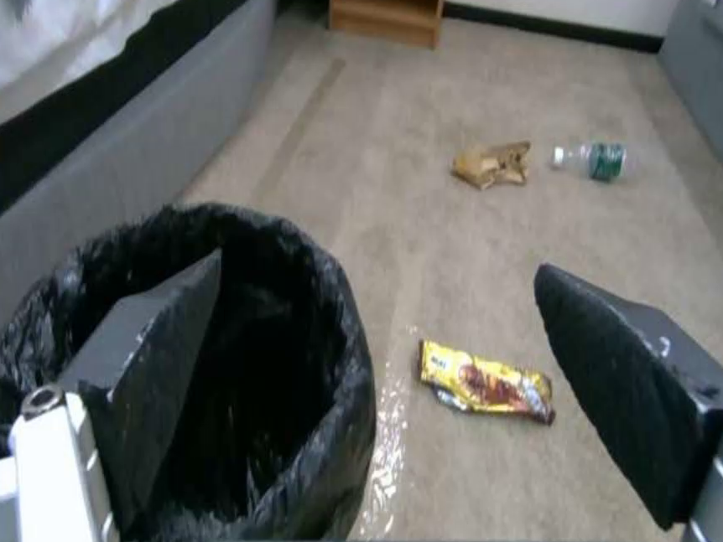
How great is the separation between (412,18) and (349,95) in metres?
0.438

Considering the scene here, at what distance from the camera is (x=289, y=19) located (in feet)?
5.053

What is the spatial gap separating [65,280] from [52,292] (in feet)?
0.039

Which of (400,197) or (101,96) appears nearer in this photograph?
(101,96)

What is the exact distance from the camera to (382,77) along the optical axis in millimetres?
1297

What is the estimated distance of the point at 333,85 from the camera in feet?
4.026

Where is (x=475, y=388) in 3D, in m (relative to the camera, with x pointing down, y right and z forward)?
(0.132, 0.170, 0.621)

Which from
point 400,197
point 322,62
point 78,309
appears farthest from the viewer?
point 322,62

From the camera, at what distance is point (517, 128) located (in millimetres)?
1157

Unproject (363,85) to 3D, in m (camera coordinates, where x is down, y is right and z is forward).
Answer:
(-0.427, 0.005, 1.253)

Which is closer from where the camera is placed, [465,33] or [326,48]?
[326,48]

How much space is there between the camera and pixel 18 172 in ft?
1.533

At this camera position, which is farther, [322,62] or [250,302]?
[322,62]

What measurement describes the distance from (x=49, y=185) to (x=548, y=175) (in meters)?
1.009

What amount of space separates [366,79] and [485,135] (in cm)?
39.4

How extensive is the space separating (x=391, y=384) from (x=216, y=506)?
0.901 feet

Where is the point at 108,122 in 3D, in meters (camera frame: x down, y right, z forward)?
(-0.171, -0.387, 0.606)

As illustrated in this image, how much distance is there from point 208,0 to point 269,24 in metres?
0.402

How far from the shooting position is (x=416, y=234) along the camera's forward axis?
2.764 ft

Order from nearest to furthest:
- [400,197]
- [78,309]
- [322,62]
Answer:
[78,309], [400,197], [322,62]

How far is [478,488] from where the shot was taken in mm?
540

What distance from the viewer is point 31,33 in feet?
1.388

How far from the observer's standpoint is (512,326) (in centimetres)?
71.7
